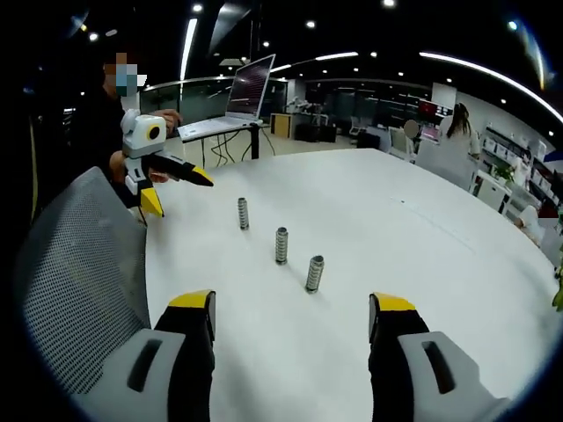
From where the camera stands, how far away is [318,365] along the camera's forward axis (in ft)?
0.45

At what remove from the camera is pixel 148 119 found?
0.662 ft

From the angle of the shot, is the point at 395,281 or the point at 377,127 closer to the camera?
the point at 395,281

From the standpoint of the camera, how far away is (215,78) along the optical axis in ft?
13.29

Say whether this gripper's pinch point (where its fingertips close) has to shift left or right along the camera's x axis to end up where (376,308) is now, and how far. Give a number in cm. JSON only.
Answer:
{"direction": "right", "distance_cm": 3.7}

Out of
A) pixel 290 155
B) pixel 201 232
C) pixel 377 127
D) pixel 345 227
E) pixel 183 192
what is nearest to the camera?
pixel 201 232

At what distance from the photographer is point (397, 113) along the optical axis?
3644 mm

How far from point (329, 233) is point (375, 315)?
10.02 inches

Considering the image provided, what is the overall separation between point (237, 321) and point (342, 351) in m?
0.12

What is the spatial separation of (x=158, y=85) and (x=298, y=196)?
6266 millimetres

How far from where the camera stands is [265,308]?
0.644 feet

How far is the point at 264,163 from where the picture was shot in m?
0.64

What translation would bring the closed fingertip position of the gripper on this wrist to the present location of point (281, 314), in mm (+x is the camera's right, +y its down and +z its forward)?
(-11, 51, 65)

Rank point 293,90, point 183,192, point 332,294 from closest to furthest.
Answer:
point 332,294 → point 183,192 → point 293,90

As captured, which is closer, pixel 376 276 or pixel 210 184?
pixel 376 276

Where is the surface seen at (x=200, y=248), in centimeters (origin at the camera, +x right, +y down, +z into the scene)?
(-14.1, 5.4, 27.2)

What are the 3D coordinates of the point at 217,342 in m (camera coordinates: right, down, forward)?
(-0.074, 0.134, 0.152)

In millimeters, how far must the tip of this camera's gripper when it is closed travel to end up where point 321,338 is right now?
86

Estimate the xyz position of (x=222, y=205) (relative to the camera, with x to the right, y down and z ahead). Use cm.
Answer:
(-14.3, -2.1, 38.7)

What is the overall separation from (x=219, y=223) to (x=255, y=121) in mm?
371

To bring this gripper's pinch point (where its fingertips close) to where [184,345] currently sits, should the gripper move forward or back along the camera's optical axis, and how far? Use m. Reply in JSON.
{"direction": "back", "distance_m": 0.082}

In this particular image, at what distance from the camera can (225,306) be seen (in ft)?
0.63

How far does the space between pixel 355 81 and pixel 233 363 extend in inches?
227.09

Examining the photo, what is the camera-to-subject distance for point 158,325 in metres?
0.05

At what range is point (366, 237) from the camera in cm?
31.2

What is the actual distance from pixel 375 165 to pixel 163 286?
81.1 centimetres

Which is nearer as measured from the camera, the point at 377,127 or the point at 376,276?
the point at 376,276
